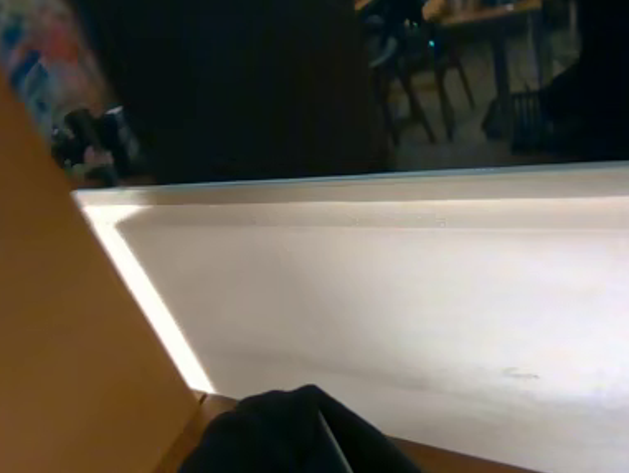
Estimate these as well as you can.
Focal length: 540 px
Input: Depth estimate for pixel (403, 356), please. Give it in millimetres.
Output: 640 mm
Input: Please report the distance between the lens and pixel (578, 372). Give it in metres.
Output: 0.538 m
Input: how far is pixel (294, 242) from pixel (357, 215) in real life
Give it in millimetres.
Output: 93 mm
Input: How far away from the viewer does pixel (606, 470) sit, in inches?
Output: 23.7 in
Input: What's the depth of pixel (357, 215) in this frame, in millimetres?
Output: 547 mm
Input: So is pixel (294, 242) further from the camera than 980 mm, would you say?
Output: no
